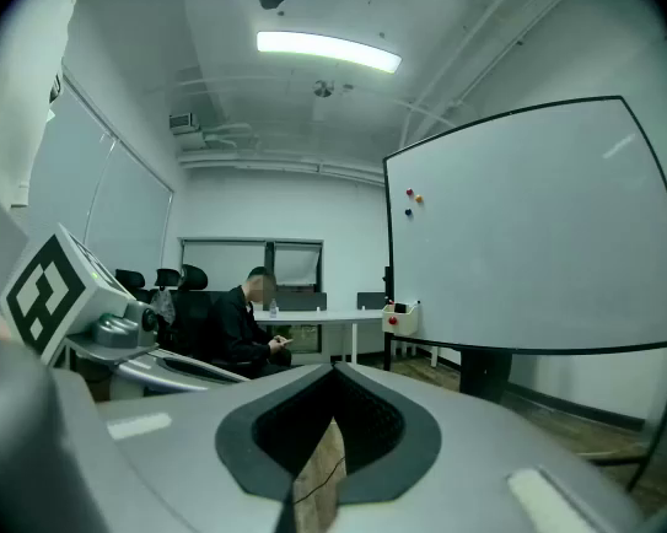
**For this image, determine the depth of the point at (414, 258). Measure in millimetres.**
Approximately 741 mm.

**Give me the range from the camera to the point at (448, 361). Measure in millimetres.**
2046 mm or so.

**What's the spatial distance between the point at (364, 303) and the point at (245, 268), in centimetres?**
About 179.8 cm.

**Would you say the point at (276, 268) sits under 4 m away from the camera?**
Yes

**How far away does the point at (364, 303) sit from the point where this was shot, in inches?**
The camera is 102.7 in from the point at (364, 303).

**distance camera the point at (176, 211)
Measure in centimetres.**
219.1 cm, roughly.

